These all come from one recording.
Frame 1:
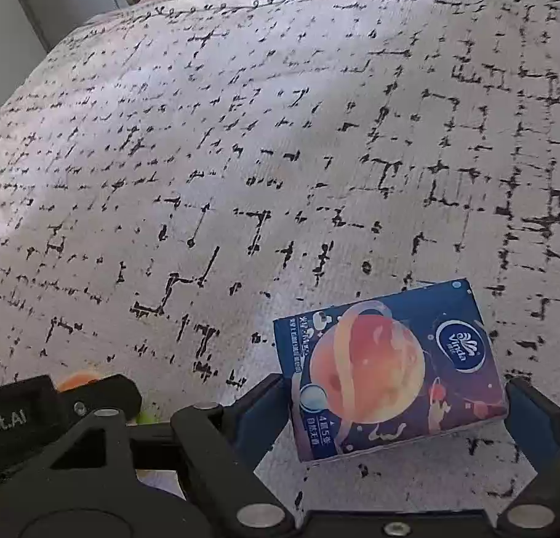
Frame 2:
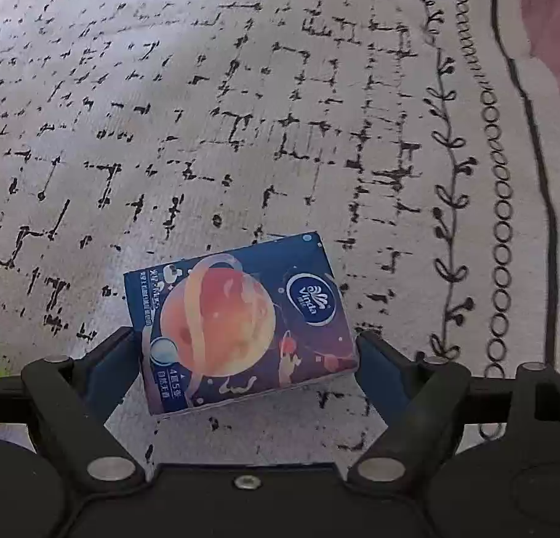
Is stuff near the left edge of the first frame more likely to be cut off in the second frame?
Yes.

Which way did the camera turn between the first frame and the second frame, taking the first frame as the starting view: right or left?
Right.

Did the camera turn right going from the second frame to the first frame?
No.

